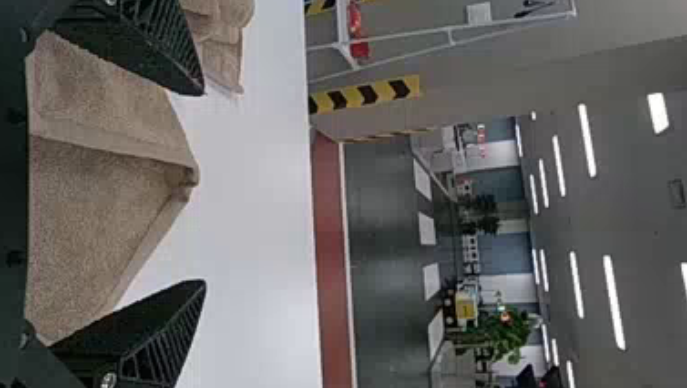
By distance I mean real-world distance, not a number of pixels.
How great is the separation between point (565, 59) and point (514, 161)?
12.38 meters

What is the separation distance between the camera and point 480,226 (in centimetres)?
1362.2

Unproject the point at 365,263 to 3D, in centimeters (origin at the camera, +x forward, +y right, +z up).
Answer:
(375.1, 20.8, -65.2)

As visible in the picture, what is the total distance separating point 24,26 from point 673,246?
4719 millimetres

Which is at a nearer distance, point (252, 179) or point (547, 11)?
point (252, 179)

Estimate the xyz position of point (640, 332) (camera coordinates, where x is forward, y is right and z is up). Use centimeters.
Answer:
(465.7, 360.8, -168.5)

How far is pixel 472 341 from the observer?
8.28 m

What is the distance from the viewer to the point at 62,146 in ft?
0.90

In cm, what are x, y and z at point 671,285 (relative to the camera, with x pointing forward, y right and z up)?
(371.1, 319.4, -88.9)

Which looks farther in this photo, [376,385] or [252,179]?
[376,385]

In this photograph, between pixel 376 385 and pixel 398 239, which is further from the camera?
pixel 398 239

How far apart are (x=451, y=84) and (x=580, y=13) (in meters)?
0.73

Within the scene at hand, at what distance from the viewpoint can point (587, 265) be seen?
6.83 meters

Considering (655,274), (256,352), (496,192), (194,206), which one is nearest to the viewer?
(194,206)

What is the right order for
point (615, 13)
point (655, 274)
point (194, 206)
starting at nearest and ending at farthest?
point (194, 206) < point (615, 13) < point (655, 274)

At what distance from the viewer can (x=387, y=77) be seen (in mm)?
2310

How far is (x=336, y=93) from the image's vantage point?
7.943 ft

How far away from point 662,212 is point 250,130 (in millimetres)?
4556

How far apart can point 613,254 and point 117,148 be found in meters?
6.52

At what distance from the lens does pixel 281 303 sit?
526 millimetres

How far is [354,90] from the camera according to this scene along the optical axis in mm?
2377

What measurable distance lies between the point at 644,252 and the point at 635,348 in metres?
1.52

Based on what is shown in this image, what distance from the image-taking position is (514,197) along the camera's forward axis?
43.623ft
